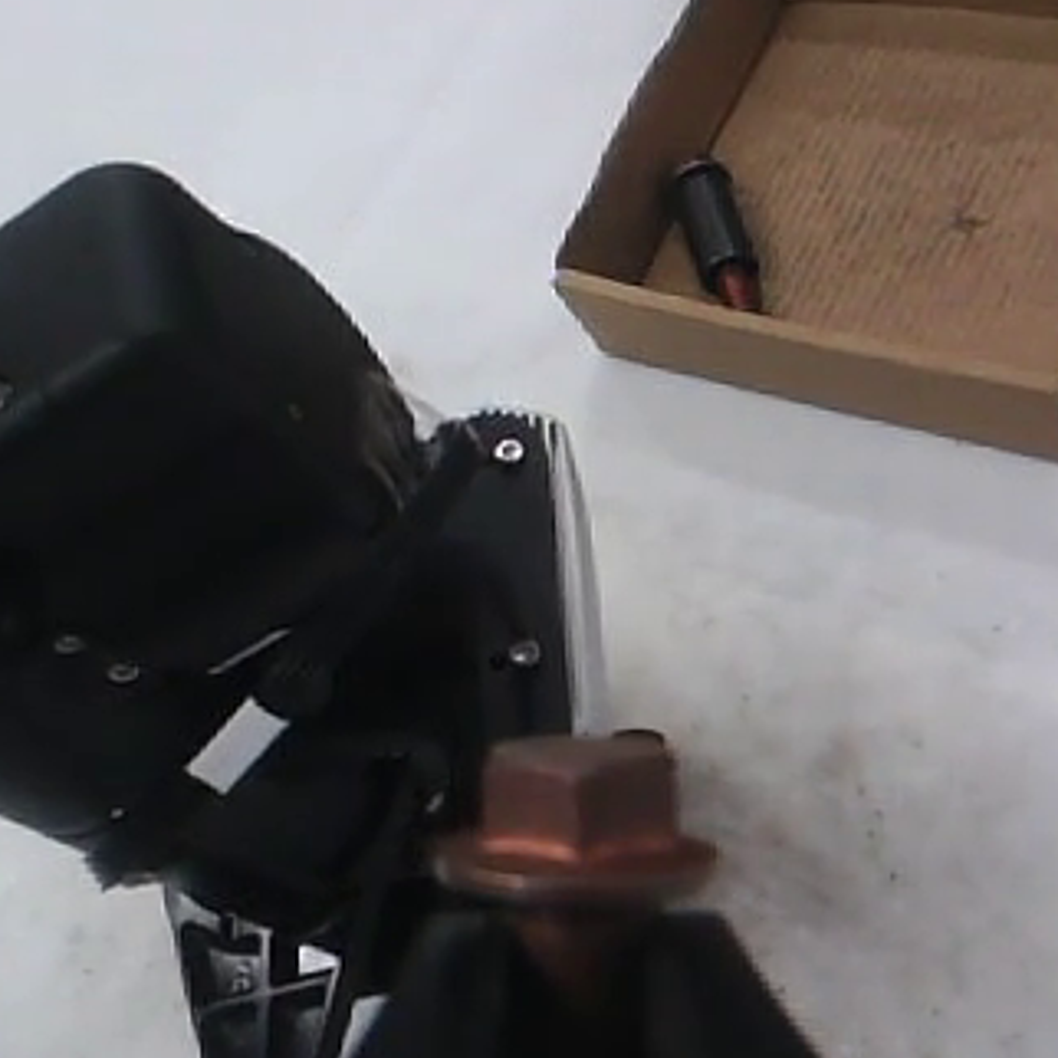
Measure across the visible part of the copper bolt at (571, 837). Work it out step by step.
Physical size: about 1.2 cm
Endpoints: (571, 737), (571, 905)
Size in pixels = 905 - 737 = 168 px
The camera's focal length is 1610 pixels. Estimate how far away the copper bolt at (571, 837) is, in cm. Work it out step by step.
Distance = focal length * physical size / size in pixels = 1610 * 1.2 / 168 = 11.5 cm
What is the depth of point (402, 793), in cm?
32.3
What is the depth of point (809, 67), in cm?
51.1
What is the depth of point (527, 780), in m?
0.111
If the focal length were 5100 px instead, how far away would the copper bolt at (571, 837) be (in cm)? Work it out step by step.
Distance = focal length * physical size / size in pixels = 5100 * 1.2 / 168 = 36.4 cm
